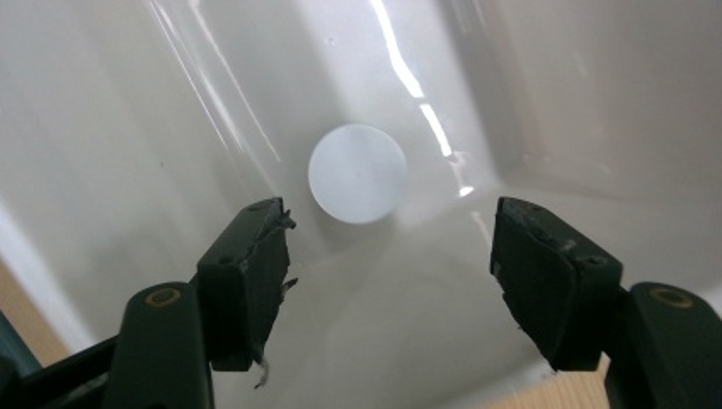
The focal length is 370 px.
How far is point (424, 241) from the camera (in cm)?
20.7
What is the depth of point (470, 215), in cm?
20.7
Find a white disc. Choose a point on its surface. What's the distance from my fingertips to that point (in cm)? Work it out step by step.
Where the fingertips would meet: at (389, 225), depth ≈ 11.2 cm
White disc: at (356, 172), depth ≈ 14.6 cm
Forward = object depth - fingertip depth = 14.6 - 11.2 = 3.4 cm
Right of the fingertips ≈ -1.0 cm
Down from the fingertips ≈ -1.9 cm
Straight-line distance = sqrt(forward^2 + right^2 + down^2) = sqrt(3.4^2 + (-1.0)^2 + (-1.9)^2) = 4.0 cm
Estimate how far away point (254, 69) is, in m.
0.189
